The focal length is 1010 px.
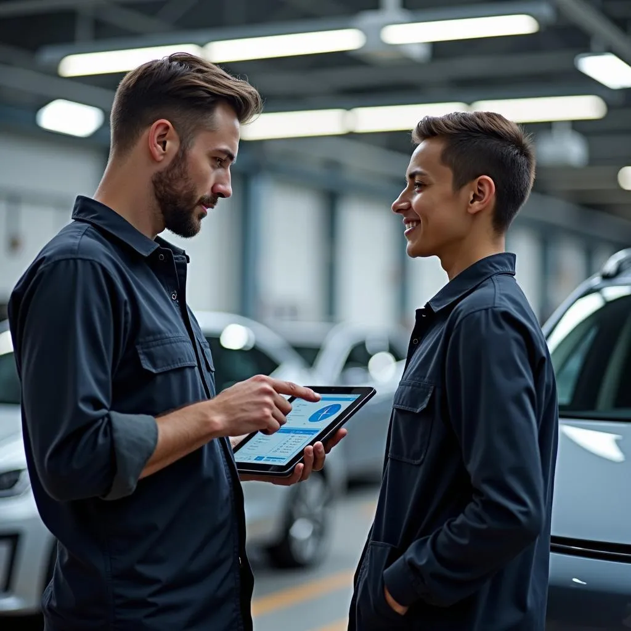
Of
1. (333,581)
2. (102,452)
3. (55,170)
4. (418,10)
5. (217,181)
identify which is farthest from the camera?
(55,170)

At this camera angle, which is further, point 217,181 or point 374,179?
point 374,179

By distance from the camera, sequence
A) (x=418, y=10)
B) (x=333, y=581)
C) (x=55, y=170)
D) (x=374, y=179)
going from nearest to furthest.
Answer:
(x=333, y=581) → (x=418, y=10) → (x=55, y=170) → (x=374, y=179)

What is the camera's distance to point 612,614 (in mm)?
2484

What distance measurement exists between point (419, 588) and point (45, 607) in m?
0.74

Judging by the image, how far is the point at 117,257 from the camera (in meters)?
1.97

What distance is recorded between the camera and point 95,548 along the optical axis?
6.23 feet

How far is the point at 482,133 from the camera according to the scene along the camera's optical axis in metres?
2.14

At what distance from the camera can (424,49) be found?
8672 millimetres

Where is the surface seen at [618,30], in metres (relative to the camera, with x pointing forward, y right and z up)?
(9.02, 2.70, 2.54)

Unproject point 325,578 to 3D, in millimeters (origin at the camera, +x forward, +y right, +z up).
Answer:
(6172, 58, -1608)

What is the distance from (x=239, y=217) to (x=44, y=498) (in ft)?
46.6

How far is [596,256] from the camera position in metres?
34.1

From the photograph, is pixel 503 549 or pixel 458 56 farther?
pixel 458 56

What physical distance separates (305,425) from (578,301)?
6.40 ft

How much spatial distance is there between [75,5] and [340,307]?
9.76 m

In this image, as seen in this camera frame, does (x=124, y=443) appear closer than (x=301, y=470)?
Yes

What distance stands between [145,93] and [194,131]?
0.12 meters

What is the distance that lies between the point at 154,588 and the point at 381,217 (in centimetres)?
1895

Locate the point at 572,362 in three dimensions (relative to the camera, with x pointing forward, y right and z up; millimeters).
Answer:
(3867, 982, -178)

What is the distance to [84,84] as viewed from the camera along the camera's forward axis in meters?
13.1

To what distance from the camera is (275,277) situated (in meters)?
17.1

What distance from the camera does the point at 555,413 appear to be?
6.69ft
